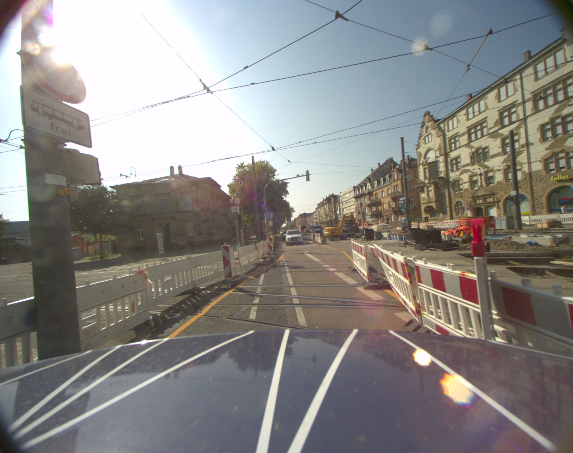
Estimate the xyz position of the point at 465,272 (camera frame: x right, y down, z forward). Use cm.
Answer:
(607, 150, 686)

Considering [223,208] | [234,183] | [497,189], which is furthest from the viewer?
[234,183]

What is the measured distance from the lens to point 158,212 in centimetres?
2943

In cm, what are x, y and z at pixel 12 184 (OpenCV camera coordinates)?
(-290, -47, 212)

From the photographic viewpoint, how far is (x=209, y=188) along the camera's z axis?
3119 centimetres

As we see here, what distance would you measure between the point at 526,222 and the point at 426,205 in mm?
16928

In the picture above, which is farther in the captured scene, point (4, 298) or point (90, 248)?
point (90, 248)

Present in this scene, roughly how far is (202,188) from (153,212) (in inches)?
311

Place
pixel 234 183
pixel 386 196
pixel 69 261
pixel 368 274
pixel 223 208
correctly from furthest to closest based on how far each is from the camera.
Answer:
pixel 386 196 > pixel 234 183 > pixel 223 208 > pixel 69 261 > pixel 368 274

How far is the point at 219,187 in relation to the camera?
39239 mm

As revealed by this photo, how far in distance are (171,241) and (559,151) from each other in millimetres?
47440

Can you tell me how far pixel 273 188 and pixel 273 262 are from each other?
108ft

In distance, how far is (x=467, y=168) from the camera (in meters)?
31.3

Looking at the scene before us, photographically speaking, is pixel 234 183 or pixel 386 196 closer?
pixel 234 183

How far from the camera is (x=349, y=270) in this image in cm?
876

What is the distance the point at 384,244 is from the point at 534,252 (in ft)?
32.2

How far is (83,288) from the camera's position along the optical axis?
8.63 metres

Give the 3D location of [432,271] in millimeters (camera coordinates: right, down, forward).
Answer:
(5329, 1557, 7430)

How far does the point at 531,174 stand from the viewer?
23605 millimetres

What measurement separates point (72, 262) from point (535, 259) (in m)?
37.3

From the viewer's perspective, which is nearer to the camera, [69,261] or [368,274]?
[368,274]

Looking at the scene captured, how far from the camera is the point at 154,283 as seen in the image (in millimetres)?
4614

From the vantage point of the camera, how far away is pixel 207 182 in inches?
1161
